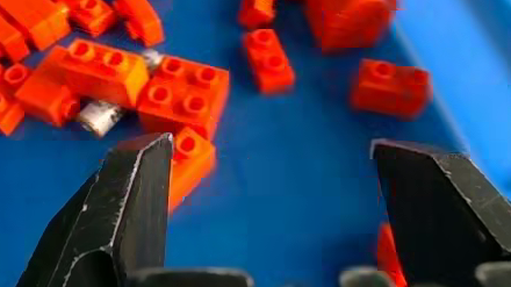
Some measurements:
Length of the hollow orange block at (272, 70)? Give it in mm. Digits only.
32
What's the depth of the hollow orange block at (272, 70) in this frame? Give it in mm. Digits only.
206
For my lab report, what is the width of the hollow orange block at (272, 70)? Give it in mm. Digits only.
16
